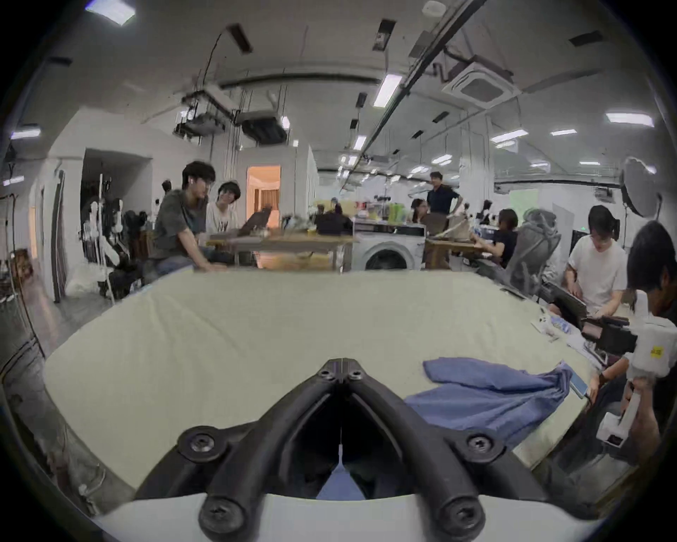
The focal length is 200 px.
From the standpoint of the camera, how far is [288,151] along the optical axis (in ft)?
17.959

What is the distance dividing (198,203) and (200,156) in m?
5.067

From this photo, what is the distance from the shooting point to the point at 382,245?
1.476 meters

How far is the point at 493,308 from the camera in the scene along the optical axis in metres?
0.654

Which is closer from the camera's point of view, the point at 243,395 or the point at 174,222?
the point at 243,395

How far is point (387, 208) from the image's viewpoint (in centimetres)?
157.5

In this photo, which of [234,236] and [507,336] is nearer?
[507,336]

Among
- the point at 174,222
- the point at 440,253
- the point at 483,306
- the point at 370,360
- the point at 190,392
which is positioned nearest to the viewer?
the point at 190,392

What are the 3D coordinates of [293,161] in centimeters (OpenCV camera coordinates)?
(-142.3, -348.3, 561.6)

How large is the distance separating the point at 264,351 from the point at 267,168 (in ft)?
21.244

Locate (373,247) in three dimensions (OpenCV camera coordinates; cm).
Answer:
(26.2, -17.8, 147.9)

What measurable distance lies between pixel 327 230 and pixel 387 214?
53.2 centimetres

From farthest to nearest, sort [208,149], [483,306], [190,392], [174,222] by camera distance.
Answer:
[208,149] → [174,222] → [483,306] → [190,392]

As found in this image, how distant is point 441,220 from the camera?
1.745 meters

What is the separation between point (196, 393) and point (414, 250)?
1.553 m

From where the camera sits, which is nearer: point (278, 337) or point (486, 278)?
point (278, 337)

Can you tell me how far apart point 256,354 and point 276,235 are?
0.887 m

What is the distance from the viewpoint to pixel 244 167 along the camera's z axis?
5.292 metres

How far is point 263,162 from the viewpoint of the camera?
17.778 feet

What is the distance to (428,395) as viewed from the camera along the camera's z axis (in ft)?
1.031

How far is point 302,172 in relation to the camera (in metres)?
5.725

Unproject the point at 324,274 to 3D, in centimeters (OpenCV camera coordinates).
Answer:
(-7.2, 1.3, 101.6)

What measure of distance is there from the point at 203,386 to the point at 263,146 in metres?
6.801
